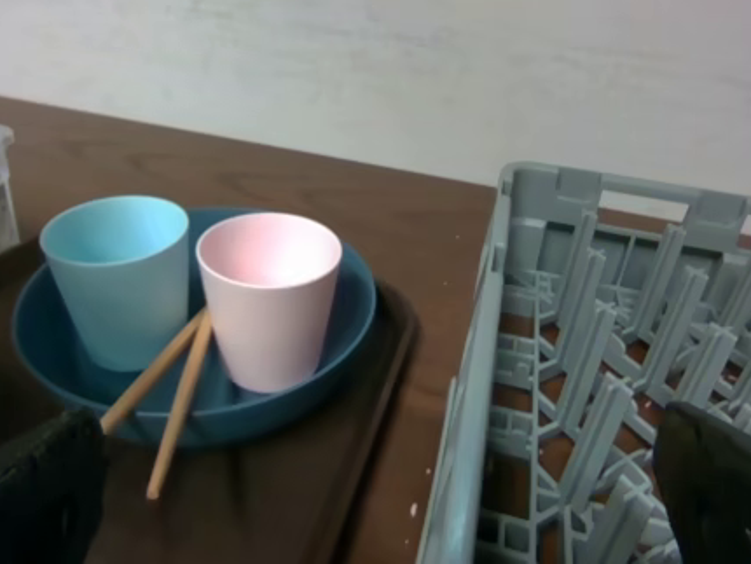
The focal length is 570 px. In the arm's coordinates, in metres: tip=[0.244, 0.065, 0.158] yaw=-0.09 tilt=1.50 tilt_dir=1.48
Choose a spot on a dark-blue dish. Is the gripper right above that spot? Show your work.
Dark-blue dish: pixel (234, 414)
Where the gripper would land: below the picture
Offset right in the picture ~ -0.057 m
Offset up in the picture ~ 0.128 m
Picture right, in the arm's axes = (cos(yaw), sin(yaw)) = (cos(-0.09), sin(-0.09)) = (0.996, -0.090)
Picture up, in the arm's axes = (-sin(yaw), cos(yaw)) = (0.090, 0.996)
Move = offset right * picture right + offset up * picture up = -0.057 * (0.996, -0.090) + 0.128 * (0.090, 0.996) = (-0.045, 0.133) m
New position = tip + move = (0.244, 0.065) + (-0.045, 0.133) = (0.199, 0.198) m
Distance to move = sqrt((-0.045)**2 + 0.133**2) = 0.140 m
Lined up (within 0.02 m)? 0.140 >= 0.02, so no
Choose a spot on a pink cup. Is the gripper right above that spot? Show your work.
Pink cup: pixel (269, 252)
Where the gripper would land: below the picture
Offset right in the picture ~ -0.054 m
Offset up in the picture ~ 0.219 m
Picture right, in the arm's axes = (cos(yaw), sin(yaw)) = (cos(-0.09), sin(-0.09)) = (0.996, -0.090)
Picture up, in the arm's axes = (-sin(yaw), cos(yaw)) = (0.090, 0.996)
Move = offset right * picture right + offset up * picture up = -0.054 * (0.996, -0.090) + 0.219 * (0.090, 0.996) = (-0.034, 0.223) m
New position = tip + move = (0.244, 0.065) + (-0.034, 0.223) = (0.210, 0.288) m
Distance to move = sqrt((-0.034)**2 + 0.223**2) = 0.226 m
Lined up (within 0.02 m)? 0.226 >= 0.02, so no
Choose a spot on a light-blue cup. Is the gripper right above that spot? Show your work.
Light-blue cup: pixel (114, 241)
Where the gripper would land: below the picture
Offset right in the picture ~ -0.146 m
Offset up in the picture ~ 0.225 m
Picture right, in the arm's axes = (cos(yaw), sin(yaw)) = (cos(-0.09), sin(-0.09)) = (0.996, -0.090)
Picture up, in the arm's axes = (-sin(yaw), cos(yaw)) = (0.090, 0.996)
Move = offset right * picture right + offset up * picture up = -0.146 * (0.996, -0.090) + 0.225 * (0.090, 0.996) = (-0.125, 0.237) m
New position = tip + move = (0.244, 0.065) + (-0.125, 0.237) = (0.119, 0.302) m
Distance to move = sqrt((-0.125)**2 + 0.237**2) = 0.268 m
Lined up (within 0.02 m)? 0.268 >= 0.02, so no
